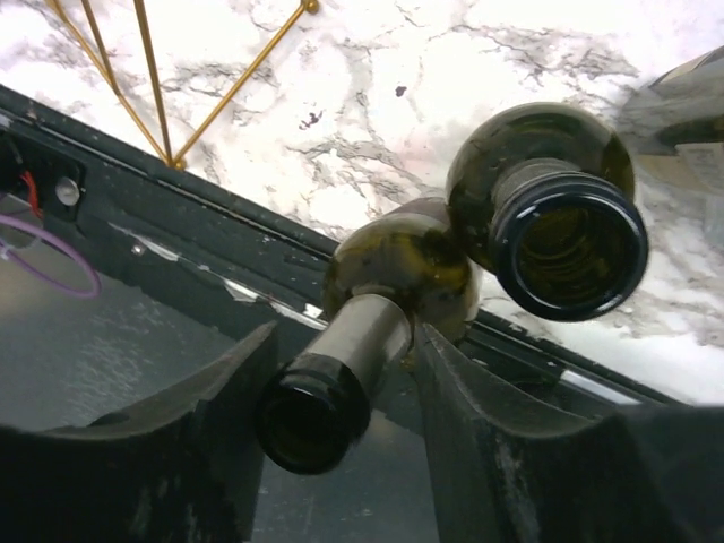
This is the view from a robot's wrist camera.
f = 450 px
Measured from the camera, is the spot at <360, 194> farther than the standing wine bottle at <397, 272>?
Yep
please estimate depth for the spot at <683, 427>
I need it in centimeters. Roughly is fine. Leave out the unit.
3
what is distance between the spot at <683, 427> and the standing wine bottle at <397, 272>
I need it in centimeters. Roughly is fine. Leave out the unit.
15
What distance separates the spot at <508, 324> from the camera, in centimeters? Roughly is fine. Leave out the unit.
38
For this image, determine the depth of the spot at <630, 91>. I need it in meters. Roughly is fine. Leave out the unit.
0.31
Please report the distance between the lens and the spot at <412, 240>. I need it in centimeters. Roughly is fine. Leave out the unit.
19
